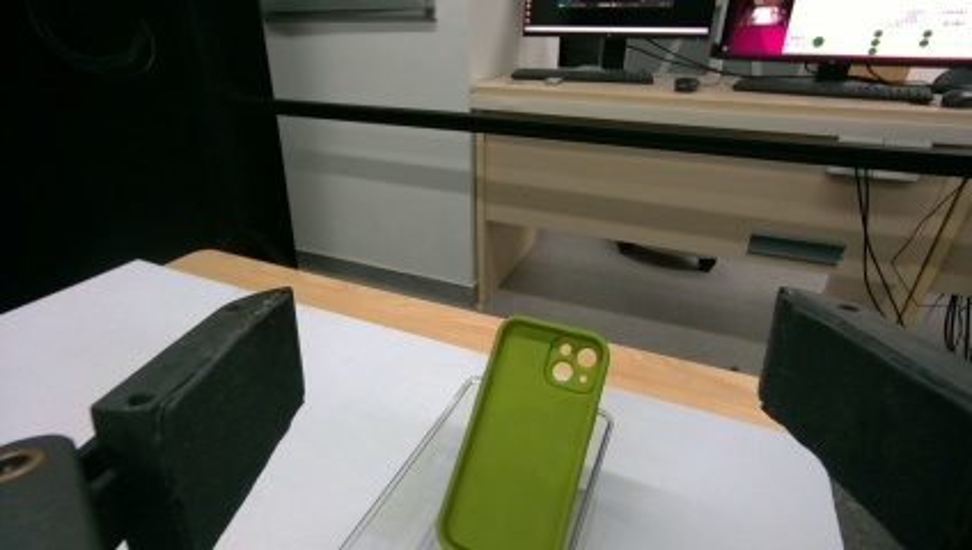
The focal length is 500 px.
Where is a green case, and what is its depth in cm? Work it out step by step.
Location: (507, 503)
Edge pixels: (468, 427), (584, 456)
Apparent span = √((584 − 468)² + (456 − 427)²) = 120 px
True span ≈ 7.4 cm
Depth = focal length × true span / apparent span = 500 × 7.4 / 120 = 30.8 cm
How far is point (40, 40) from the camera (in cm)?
115.8
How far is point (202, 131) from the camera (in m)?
1.478
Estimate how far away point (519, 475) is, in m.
0.304
